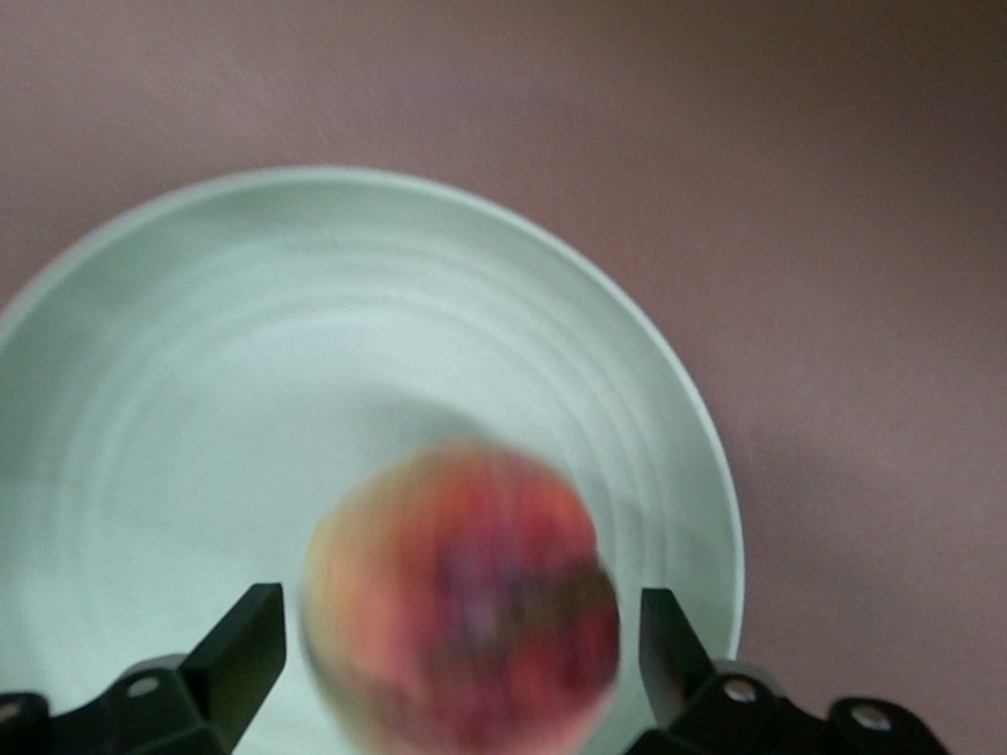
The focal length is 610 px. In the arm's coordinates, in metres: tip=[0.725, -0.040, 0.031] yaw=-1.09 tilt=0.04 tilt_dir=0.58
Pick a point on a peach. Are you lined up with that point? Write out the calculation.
Peach: at (460, 609)
Spot straight below the gripper: (467, 601)
Offset right in the image ≈ 0.000 m
Offset up in the image ≈ 0.010 m
Image right, in the arm's axes = (cos(yaw), sin(yaw)) = (cos(-1.09), sin(-1.09)) = (0.462, -0.887)
Image up, in the arm's axes = (-sin(yaw), cos(yaw)) = (0.887, 0.462)
Move = offset right · image right + offset up · image up = 0.000 · (0.462, -0.887) + 0.010 · (0.887, 0.462) = (0.009, 0.005) m
Target = tip + move = (0.725, -0.040) + (0.009, 0.005) = (0.734, -0.035) m
Distance to move = √(0.009² + 0.005²) = 0.010 m
Lined up (within 0.02 m)? 0.010 < 0.02, so yes
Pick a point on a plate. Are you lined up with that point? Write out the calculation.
Plate: at (268, 334)
Spot straight below the gripper: (467, 601)
Offset right in the image ≈ -0.060 m
Offset up in the image ≈ 0.073 m
Image right, in the arm's axes = (cos(yaw), sin(yaw)) = (cos(-1.09), sin(-1.09)) = (0.462, -0.887)
Image up, in the arm's axes = (-sin(yaw), cos(yaw)) = (0.887, 0.462)
Move = offset right · image right + offset up · image up = -0.060 · (0.462, -0.887) + 0.073 · (0.887, 0.462) = (0.037, 0.087) m
Target = tip + move = (0.725, -0.040) + (0.037, 0.087) = (0.762, 0.047) m
Distance to move = √(0.037² + 0.087²) = 0.095 m
Lined up (within 0.02 m)? 0.095 ≥ 0.02, so no
